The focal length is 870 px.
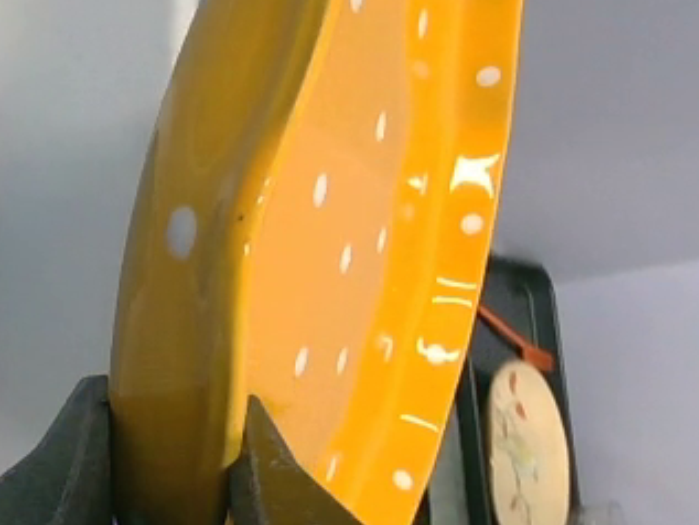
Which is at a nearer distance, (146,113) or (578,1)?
(146,113)

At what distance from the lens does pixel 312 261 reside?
0.21 m

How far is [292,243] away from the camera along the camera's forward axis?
193 mm

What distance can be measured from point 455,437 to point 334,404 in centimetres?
61.8

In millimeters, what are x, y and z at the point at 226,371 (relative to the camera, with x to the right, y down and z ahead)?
(-16, 14, 109)

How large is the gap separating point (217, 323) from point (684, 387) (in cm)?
97.8

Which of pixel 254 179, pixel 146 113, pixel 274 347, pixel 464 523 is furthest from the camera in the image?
pixel 464 523

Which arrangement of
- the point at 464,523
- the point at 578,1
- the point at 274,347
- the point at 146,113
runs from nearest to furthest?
the point at 274,347
the point at 146,113
the point at 578,1
the point at 464,523

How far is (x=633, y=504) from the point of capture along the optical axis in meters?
0.99

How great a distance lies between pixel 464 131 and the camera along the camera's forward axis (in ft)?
0.88

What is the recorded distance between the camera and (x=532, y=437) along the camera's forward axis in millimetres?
951

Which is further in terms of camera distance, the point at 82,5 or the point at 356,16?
the point at 82,5

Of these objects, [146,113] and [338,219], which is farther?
[146,113]

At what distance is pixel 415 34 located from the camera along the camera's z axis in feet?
0.79

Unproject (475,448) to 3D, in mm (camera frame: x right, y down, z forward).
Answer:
(116, 175, 828)

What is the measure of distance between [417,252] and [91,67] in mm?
169

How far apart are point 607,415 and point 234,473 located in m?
0.99

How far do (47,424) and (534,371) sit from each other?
71.4 centimetres

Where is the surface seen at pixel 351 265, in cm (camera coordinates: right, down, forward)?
(0.0, 0.1, 23.2)

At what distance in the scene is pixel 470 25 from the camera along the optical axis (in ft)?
0.81

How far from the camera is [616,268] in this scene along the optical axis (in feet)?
3.47

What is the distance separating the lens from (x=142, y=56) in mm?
334
